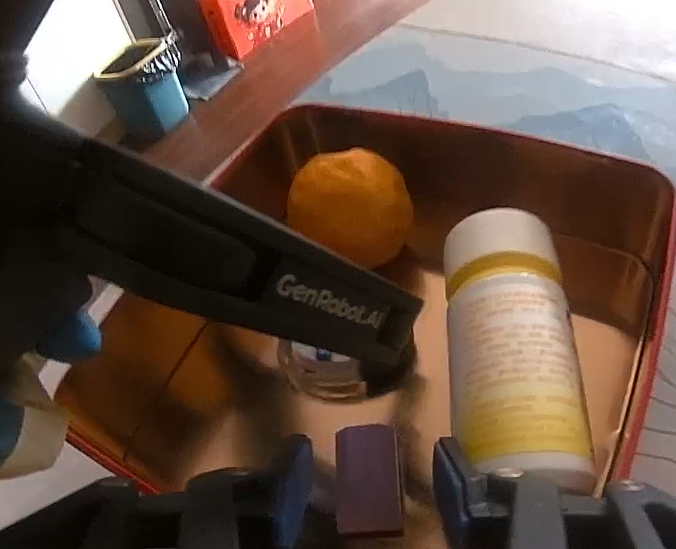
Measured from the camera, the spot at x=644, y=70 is 333 millimetres away.
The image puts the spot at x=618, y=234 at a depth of 217 millimetres.
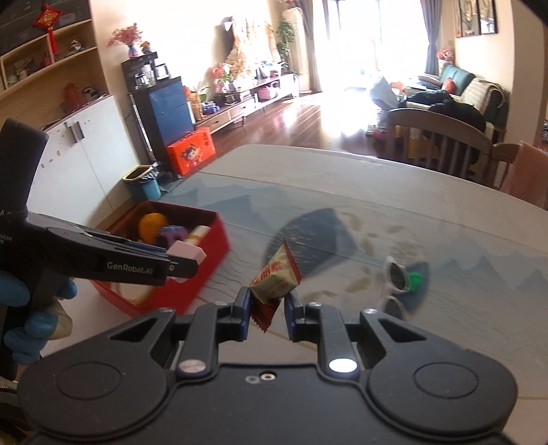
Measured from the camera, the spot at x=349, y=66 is 3727 millimetres away.
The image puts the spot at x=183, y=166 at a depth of 2237 millimetres.
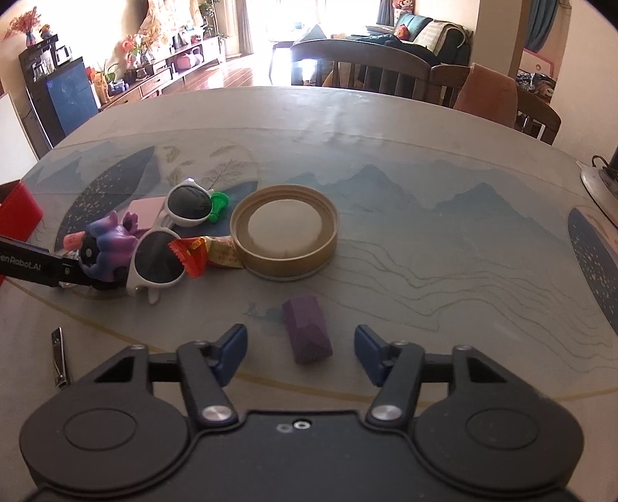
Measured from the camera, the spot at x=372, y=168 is 279 millimetres away.
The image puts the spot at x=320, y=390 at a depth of 151 millimetres.
